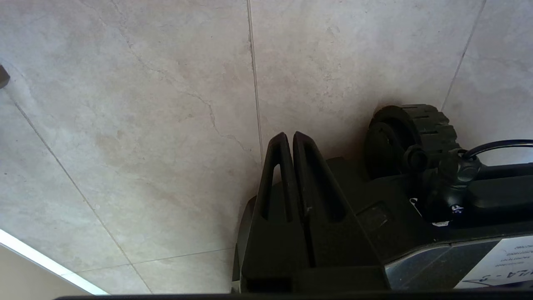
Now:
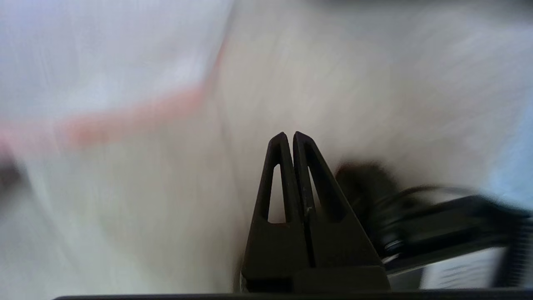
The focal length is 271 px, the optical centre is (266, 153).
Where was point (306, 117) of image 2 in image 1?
[353, 41]
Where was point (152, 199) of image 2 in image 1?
[155, 121]
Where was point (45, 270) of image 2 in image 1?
[37, 185]
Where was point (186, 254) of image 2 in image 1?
[190, 187]
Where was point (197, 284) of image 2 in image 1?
[199, 218]
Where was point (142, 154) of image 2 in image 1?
[144, 64]
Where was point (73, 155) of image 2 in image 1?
[58, 54]
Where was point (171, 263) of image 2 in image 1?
[173, 194]
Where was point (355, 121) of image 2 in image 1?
[412, 55]
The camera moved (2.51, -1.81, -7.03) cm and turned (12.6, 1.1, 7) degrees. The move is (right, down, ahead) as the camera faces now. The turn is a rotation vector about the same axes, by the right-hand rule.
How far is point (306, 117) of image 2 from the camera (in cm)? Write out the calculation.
Match in image 1: (353, 41)
Lens distortion: small
Without the rotation = (353, 41) rotated by (-12.6, -1.1, -7) degrees = (332, 98)
Parallax in x = 332 − 306 = 26 px
Pixels from centre = 332 − 266 = 66 px
Depth = (focal length × move right − pixels from centre × move ahead) / parallax = (271 × 2.51 − 66 × (-7.03)) / 26 = (680.21 − (-463.98)) / 26 = 1144.19 / 26 = 44.0 cm
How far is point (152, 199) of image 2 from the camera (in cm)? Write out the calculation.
Match in image 1: (155, 121)
Lens distortion: small
Without the rotation = (155, 121) rotated by (-12.6, -1.1, -7) degrees = (149, 195)
Parallax in y = 195 − 199 = -4 px, too small to triangulate
Estimated depth ≈ 44.4 cm
